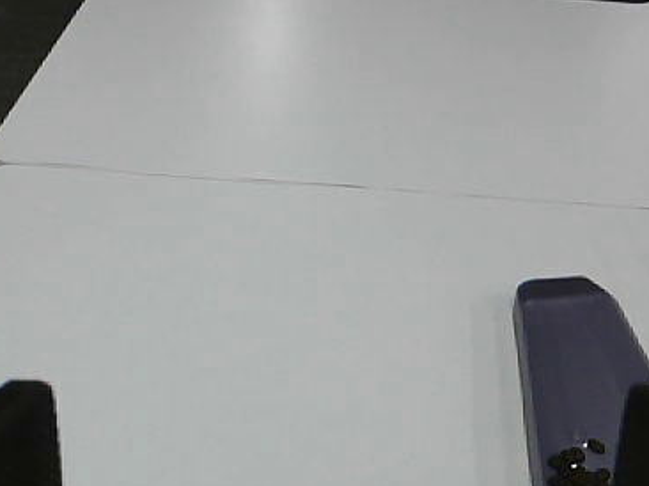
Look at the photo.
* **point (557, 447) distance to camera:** 19.3 in
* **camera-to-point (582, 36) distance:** 39.1 in
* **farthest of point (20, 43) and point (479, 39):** point (20, 43)
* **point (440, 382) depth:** 21.3 in
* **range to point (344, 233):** 25.8 in
